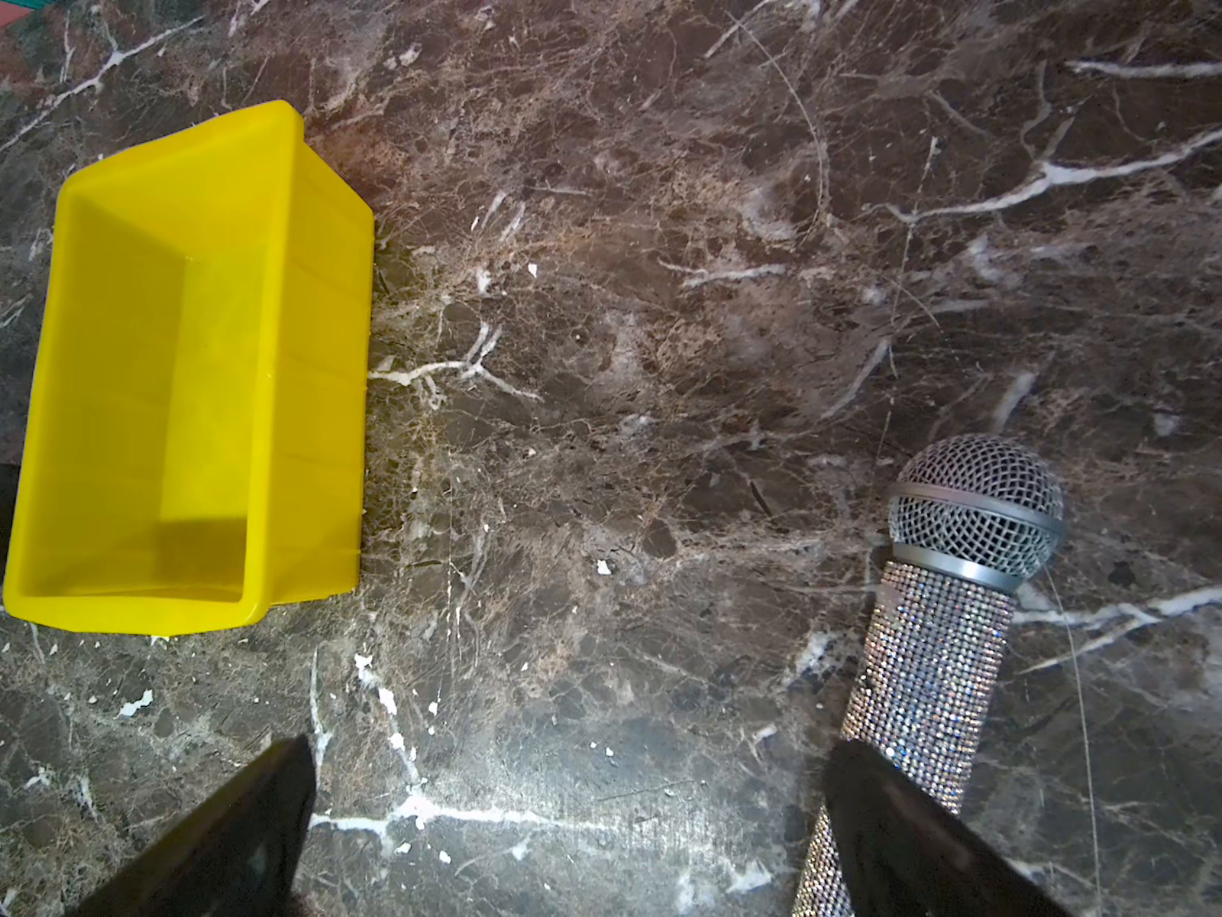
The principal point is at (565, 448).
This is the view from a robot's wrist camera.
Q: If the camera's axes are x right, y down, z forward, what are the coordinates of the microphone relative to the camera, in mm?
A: (131, 12, 164)
